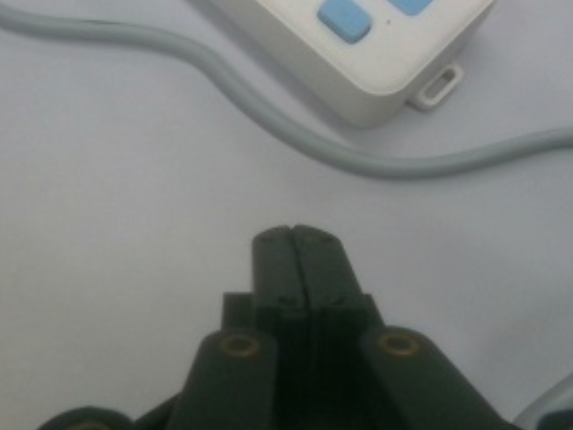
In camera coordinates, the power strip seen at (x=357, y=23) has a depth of 17cm.
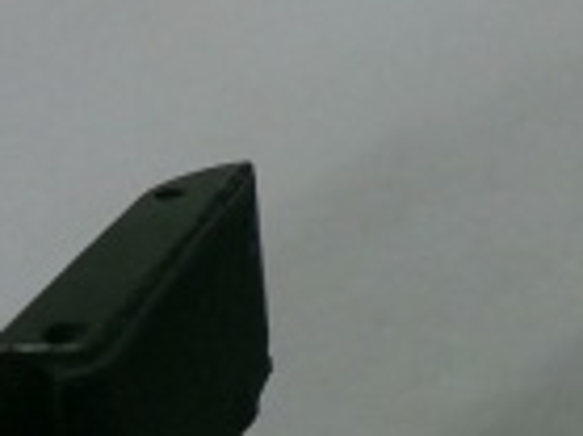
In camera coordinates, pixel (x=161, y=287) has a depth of 8cm.
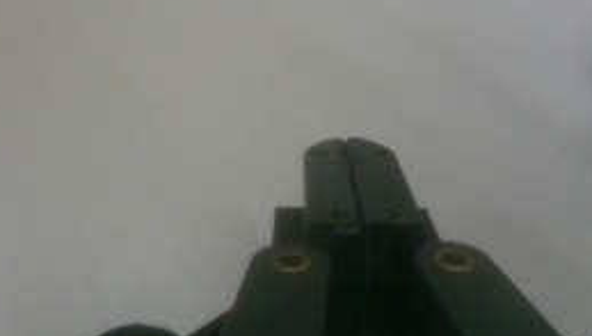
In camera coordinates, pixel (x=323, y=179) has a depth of 10cm.
